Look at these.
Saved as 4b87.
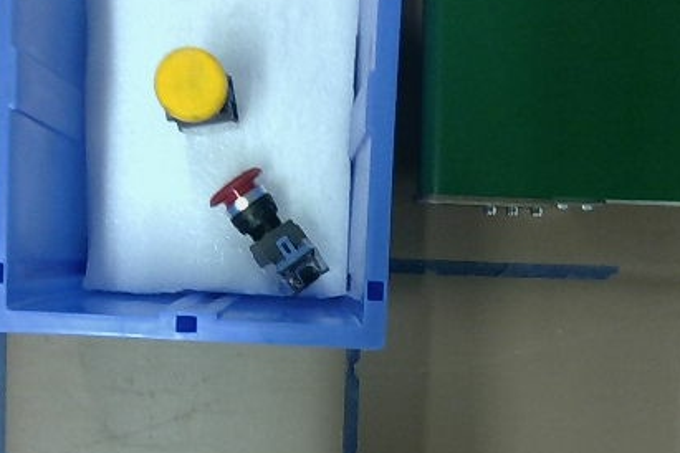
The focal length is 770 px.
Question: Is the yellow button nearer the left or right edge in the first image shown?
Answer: left

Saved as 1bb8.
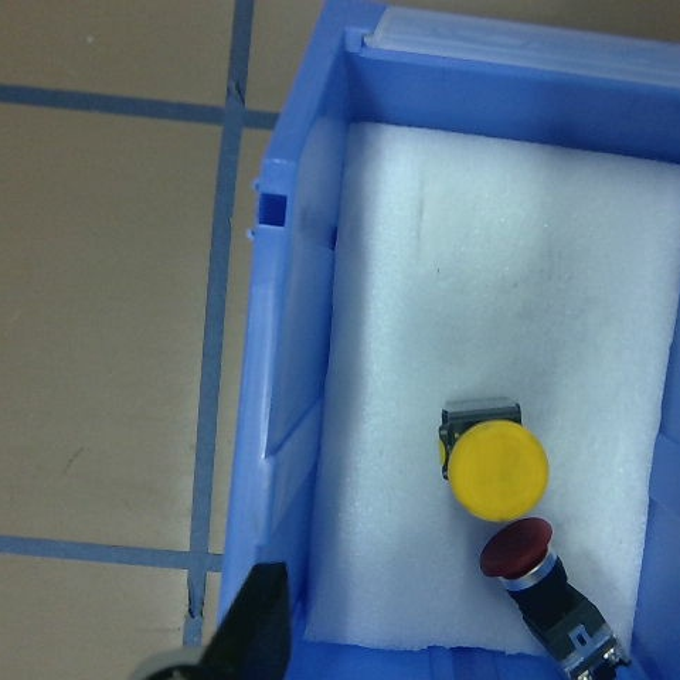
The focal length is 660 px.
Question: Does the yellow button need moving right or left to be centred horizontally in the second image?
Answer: left

